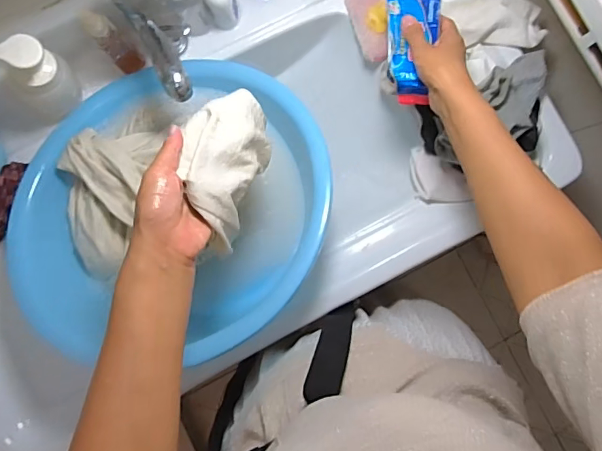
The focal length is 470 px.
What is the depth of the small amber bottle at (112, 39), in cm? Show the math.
Edge pixels: (86, 11), (139, 70)
True span ≈ 9.6 cm
Span in the image = √((139 − 86)² + (70 − 11)²) = 79 px
Depth = focal length × true span / span in the image = 470 × 9.6 / 79 = 57.1 cm
